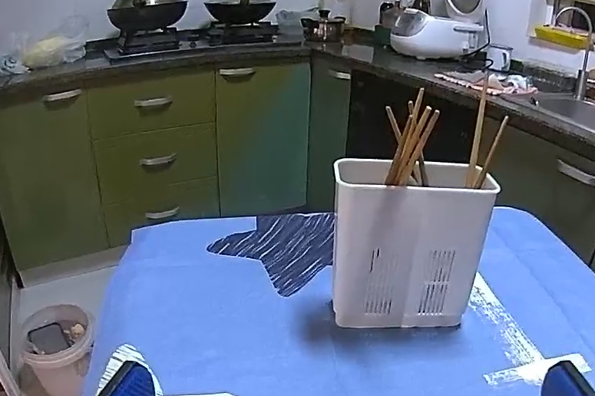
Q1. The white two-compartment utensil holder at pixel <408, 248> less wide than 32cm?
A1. yes

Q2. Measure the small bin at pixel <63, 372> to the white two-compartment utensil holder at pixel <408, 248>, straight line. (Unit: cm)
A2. 111.0cm

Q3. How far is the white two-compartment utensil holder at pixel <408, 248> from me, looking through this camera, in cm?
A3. 42.0cm

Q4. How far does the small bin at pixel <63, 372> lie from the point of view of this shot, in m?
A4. 1.076m

